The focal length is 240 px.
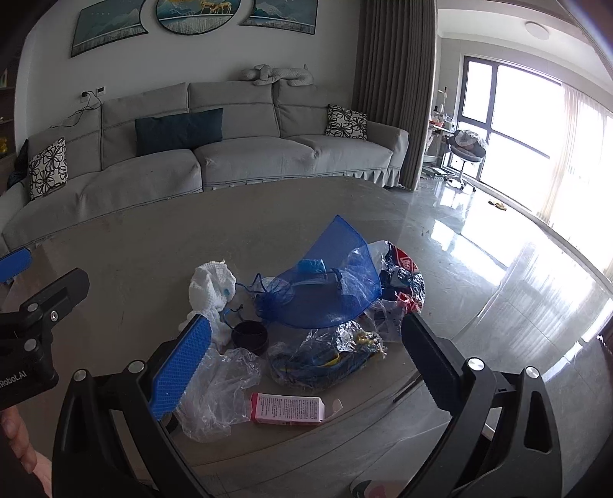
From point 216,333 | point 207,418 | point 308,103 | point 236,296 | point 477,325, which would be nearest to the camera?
point 207,418

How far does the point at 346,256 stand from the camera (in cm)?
27.5

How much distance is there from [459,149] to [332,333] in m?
3.317

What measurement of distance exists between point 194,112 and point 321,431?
1963mm

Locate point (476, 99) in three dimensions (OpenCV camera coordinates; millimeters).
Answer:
(2685, -2406, 2383)

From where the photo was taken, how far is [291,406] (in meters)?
0.187

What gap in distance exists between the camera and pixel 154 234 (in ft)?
1.496

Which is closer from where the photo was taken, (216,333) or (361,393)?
(361,393)

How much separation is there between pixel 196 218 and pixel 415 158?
6.651 ft

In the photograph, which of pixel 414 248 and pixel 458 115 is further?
pixel 458 115

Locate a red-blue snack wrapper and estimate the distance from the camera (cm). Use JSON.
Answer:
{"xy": [402, 276], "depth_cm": 34.5}

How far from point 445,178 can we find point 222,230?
3.255 metres

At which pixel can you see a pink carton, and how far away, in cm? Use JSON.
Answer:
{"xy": [287, 410], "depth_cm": 18.4}

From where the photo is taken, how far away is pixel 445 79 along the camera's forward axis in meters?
2.518

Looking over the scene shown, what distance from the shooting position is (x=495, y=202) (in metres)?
2.289

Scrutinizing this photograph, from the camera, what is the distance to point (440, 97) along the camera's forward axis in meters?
2.668

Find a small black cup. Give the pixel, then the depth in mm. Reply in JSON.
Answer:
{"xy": [249, 337], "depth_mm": 265}

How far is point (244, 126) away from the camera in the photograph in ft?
5.317

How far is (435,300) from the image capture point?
1.171ft

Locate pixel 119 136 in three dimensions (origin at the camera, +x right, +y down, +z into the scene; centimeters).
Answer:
(-134.5, -83.3, 113.2)

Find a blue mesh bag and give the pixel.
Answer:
(326, 290)
